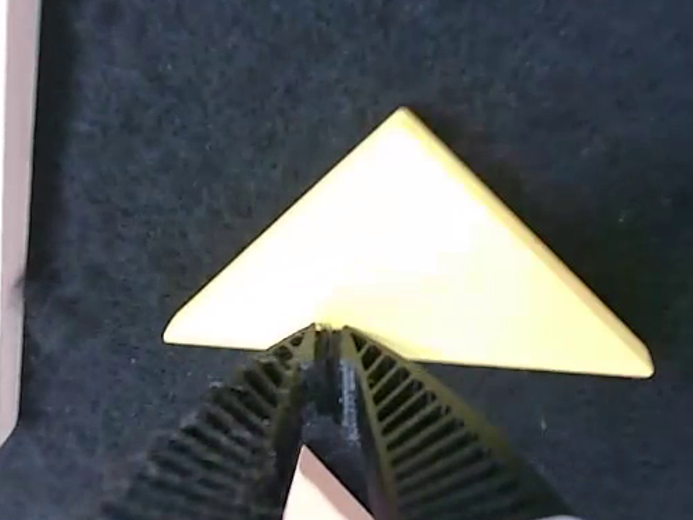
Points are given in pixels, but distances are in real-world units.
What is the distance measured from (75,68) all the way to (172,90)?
0.02 meters

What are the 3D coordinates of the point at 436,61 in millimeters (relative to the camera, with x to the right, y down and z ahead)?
(14, -31, 97)

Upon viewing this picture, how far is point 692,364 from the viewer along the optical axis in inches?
4.82

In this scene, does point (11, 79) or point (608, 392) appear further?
point (608, 392)

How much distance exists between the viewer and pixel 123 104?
4.21 inches

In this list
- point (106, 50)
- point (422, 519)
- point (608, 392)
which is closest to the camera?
point (422, 519)

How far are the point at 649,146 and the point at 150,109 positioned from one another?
0.271 feet

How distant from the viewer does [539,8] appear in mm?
91

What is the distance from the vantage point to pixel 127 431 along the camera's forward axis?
154 mm

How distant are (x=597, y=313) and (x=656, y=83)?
39 millimetres

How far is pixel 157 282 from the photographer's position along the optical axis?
127mm

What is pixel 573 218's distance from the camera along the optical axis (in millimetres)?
108

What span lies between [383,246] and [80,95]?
5.7 cm

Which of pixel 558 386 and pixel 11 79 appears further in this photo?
pixel 558 386

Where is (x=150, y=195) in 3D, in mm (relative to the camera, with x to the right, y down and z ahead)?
(-36, -12, 116)

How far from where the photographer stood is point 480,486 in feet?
0.28

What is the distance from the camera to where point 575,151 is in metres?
0.10

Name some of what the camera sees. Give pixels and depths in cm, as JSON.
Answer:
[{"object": "yellow triangle", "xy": [412, 258], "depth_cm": 10.8}]
